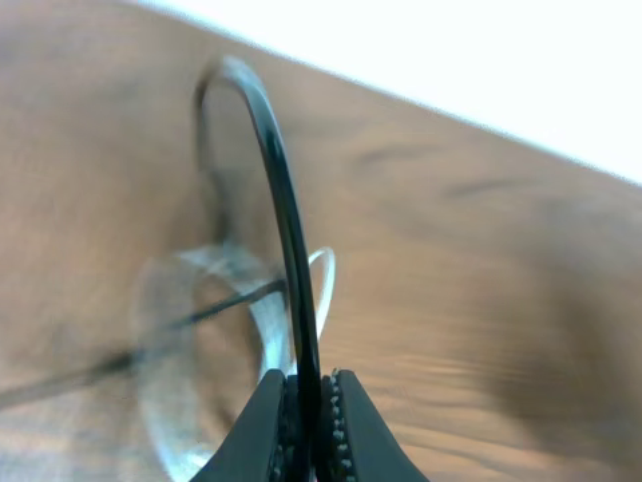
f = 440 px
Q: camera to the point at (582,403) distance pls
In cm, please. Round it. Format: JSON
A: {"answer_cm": 46}
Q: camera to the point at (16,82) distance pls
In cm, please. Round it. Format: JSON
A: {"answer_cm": 31}
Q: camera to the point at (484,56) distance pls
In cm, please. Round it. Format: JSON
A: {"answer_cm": 40}
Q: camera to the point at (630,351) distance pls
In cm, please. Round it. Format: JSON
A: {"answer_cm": 52}
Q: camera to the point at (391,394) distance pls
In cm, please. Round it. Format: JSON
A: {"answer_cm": 37}
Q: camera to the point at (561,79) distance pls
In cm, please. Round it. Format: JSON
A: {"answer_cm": 43}
